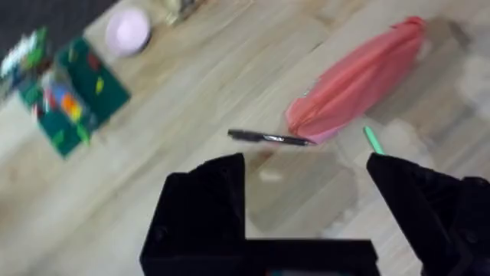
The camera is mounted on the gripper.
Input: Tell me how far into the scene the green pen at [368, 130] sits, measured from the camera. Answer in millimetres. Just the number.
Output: 445
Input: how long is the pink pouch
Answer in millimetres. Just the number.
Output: 227
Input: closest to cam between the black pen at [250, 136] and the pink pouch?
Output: pink pouch
